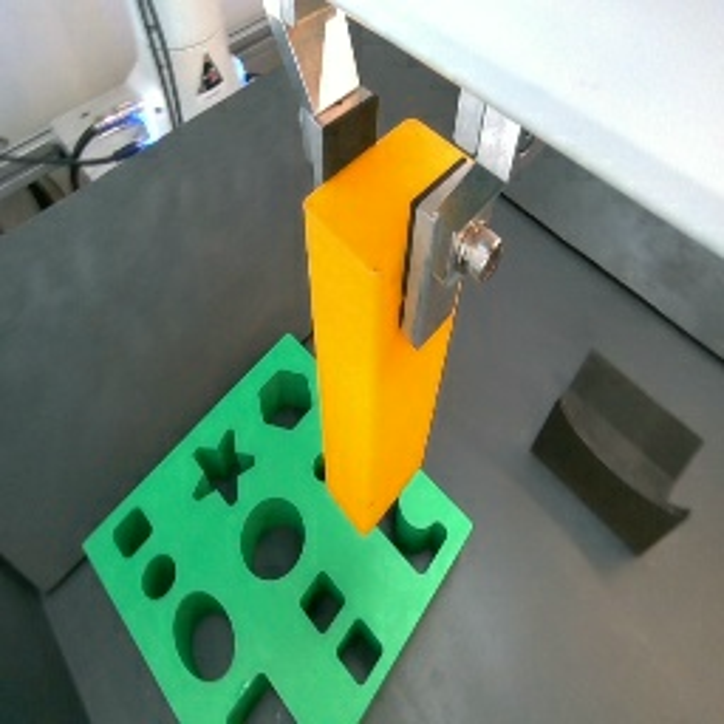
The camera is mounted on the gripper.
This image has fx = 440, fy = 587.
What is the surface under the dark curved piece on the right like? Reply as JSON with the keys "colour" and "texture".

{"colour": "dark grey", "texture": "smooth"}

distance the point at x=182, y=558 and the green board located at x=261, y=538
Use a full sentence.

distance from the point at x=182, y=558 to the green board located at x=261, y=538 is roughly 7.5 centimetres

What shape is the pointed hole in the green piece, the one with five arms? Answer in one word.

Star

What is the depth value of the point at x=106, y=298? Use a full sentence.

The distance between the lens and the point at x=106, y=298 is 40.0 centimetres.

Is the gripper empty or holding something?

The gripper is holding an orange block between its jaws.

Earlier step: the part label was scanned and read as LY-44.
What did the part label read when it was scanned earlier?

The part label read LY-44.

